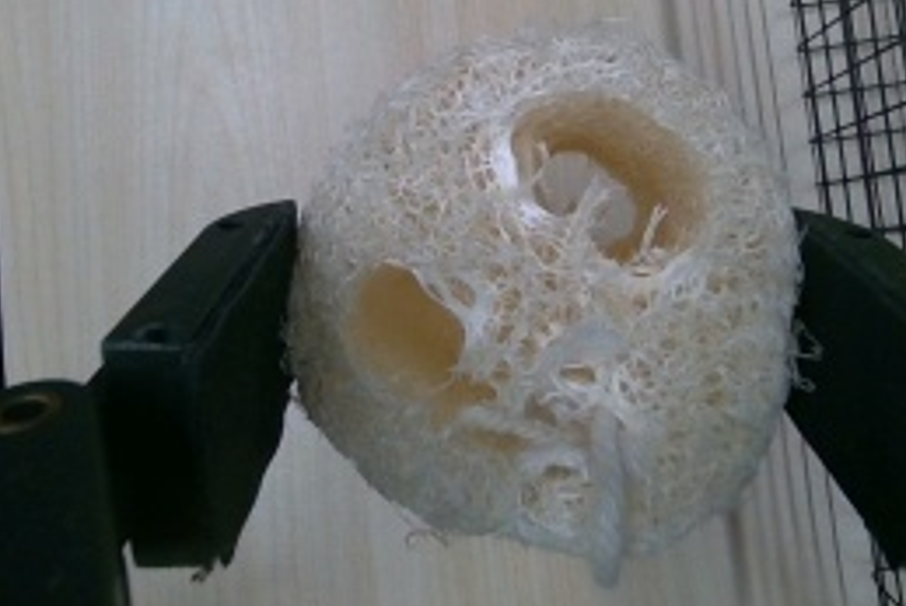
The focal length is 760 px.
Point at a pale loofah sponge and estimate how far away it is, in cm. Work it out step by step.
Position in the image: (547, 285)
Opposite edges: (340, 151), (768, 437)
Size in pixels = √((768 − 340)² + (437 − 151)²) = 515 px
Real size ≈ 5.7 cm
Distance from the camera = focal length × real size / size in pixels = 760 × 5.7 / 515 = 8.4 cm
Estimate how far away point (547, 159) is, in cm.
8.2
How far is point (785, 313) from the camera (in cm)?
8.4
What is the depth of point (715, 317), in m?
0.080
